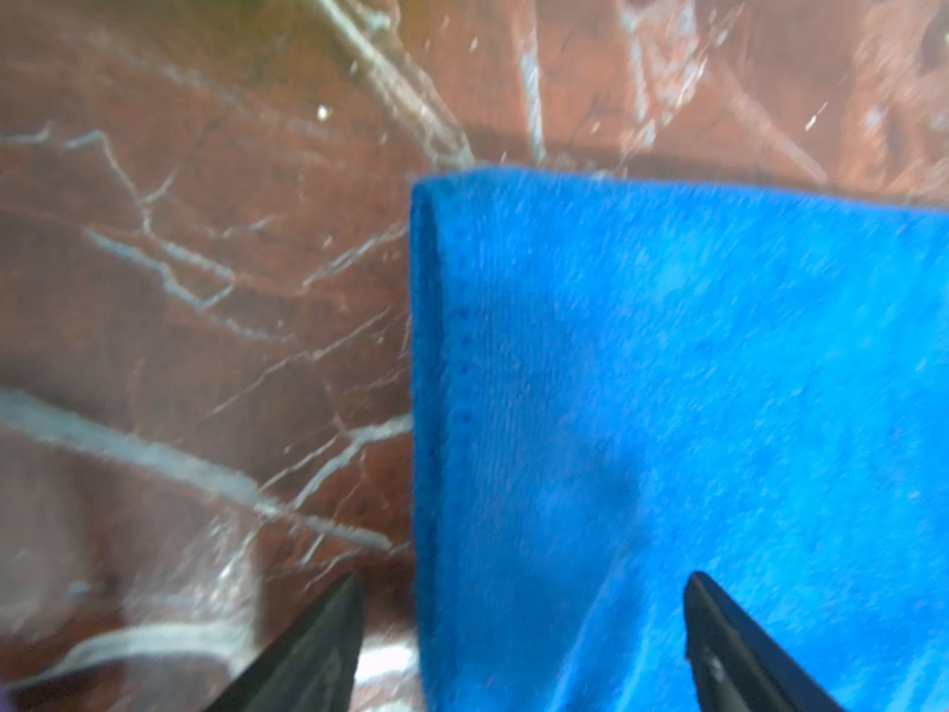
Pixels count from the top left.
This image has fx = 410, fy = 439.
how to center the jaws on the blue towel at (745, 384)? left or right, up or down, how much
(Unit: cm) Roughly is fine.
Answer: The move is 6 cm to the right and 3 cm up.
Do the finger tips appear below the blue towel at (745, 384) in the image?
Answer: Yes.
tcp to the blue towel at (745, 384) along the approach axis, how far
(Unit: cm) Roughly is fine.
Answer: Roughly 4 cm ahead of the tips.
